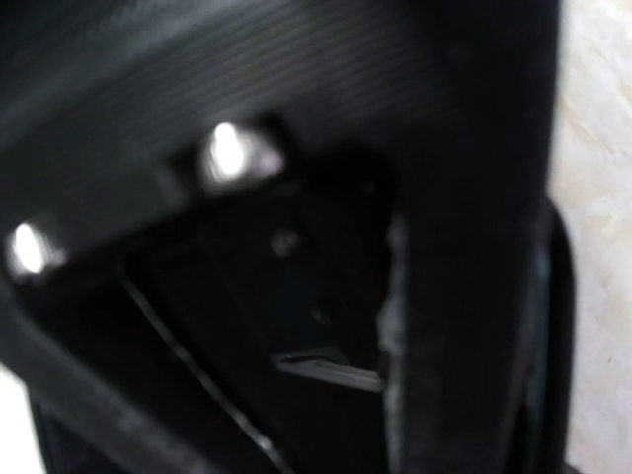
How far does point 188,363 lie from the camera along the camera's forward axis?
6.2 cm

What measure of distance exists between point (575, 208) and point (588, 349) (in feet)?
0.231

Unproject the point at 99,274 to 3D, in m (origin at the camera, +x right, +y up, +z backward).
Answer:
(-0.024, -0.004, -0.054)

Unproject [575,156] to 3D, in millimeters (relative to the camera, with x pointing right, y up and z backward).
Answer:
(140, 43, -246)

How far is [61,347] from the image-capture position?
0.047 meters

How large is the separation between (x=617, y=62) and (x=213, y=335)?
0.309 meters

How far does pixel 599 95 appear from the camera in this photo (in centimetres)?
26.0

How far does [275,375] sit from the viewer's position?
0.068 m

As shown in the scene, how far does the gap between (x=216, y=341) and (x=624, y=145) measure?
0.891 ft

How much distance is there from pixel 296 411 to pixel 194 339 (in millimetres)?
17

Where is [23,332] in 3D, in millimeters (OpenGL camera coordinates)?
(-29, -9, -46)

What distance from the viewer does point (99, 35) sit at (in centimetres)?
3.2

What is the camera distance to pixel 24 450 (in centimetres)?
18.7

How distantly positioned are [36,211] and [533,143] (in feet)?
0.124

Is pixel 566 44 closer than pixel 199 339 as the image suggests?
No

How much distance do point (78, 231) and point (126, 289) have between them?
2.4cm

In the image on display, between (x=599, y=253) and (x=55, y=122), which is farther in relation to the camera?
(x=599, y=253)

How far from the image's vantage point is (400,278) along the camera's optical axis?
3.6 cm

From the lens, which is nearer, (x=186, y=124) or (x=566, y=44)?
(x=186, y=124)

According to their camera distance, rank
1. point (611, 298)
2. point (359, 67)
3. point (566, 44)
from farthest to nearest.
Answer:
1. point (566, 44)
2. point (611, 298)
3. point (359, 67)

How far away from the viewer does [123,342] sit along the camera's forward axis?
0.182 ft

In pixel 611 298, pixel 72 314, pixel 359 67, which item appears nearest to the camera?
pixel 359 67

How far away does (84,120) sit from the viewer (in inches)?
1.35
